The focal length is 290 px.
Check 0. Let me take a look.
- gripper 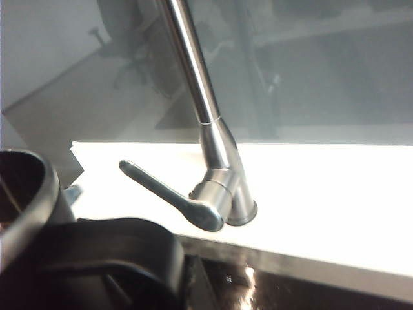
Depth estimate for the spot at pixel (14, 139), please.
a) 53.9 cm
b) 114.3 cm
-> a
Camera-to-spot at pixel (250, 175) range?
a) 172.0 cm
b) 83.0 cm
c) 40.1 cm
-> c
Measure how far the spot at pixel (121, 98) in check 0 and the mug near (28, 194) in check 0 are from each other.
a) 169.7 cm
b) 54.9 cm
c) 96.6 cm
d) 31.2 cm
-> d
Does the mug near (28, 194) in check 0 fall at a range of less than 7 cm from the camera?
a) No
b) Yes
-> a
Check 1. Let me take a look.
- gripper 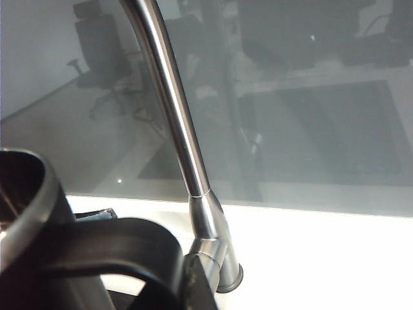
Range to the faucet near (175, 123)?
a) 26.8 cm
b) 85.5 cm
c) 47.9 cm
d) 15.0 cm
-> a
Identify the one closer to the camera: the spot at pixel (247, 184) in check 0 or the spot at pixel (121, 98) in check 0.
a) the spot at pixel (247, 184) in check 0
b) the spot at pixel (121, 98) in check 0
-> a
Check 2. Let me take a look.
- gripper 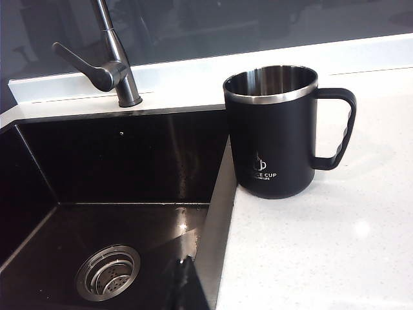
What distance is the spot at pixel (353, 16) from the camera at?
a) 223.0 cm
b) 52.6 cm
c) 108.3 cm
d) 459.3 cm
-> b
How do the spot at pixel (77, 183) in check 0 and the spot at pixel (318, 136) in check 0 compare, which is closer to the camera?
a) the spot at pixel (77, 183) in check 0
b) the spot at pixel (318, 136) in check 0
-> b
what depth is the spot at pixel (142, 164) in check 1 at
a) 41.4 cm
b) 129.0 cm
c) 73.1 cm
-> a
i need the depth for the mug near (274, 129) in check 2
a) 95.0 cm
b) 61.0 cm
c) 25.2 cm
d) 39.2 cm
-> c
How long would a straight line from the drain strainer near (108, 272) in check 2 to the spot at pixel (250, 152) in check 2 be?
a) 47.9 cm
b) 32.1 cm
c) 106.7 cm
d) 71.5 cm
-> b
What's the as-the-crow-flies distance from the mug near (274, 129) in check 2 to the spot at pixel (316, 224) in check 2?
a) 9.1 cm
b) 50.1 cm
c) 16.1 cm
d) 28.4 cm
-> a
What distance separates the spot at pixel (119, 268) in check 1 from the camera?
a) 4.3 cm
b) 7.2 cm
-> b
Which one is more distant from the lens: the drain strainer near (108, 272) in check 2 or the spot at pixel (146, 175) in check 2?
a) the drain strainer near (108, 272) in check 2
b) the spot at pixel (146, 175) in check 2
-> b
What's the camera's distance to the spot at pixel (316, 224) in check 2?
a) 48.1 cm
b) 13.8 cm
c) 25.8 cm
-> c
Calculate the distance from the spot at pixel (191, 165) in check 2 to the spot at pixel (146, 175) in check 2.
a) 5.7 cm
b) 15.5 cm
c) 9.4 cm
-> c
